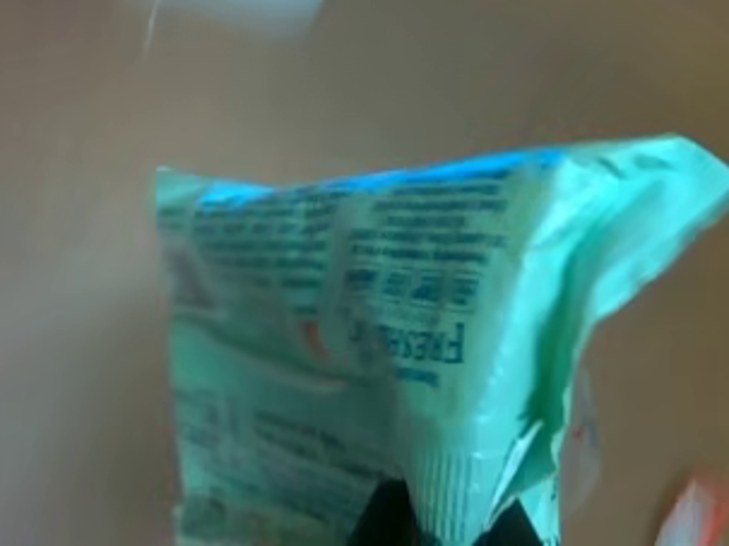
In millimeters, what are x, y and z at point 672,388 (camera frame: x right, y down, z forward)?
(151, 57, 369)

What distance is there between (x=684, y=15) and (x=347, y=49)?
0.192 m

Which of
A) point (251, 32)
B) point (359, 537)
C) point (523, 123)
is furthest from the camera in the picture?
point (523, 123)

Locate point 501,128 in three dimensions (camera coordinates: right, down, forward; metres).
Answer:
(0.066, -0.069, 0.366)

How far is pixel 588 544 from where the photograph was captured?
13.67 inches

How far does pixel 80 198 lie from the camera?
0.316 m

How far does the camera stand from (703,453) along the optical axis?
0.369 meters

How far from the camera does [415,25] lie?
1.187 feet

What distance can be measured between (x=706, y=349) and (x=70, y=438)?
28.9cm

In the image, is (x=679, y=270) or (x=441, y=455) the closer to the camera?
(x=441, y=455)

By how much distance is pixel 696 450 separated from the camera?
0.368 m

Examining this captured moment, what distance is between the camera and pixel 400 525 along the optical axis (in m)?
0.082

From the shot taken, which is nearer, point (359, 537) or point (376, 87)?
point (359, 537)

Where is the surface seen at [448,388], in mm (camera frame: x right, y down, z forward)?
(9, 12, 82)

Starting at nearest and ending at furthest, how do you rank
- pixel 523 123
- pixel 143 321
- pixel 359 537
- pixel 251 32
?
pixel 359 537 → pixel 143 321 → pixel 251 32 → pixel 523 123

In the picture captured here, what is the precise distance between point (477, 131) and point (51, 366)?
205 mm

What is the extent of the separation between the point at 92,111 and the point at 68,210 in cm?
4.1

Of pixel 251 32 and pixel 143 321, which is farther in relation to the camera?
pixel 251 32

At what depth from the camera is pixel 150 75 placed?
32.9 centimetres

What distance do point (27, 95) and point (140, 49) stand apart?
0.047 metres

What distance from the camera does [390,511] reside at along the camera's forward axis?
8.4 cm

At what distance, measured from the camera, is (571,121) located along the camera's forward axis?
376 mm

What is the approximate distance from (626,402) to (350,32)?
216 mm
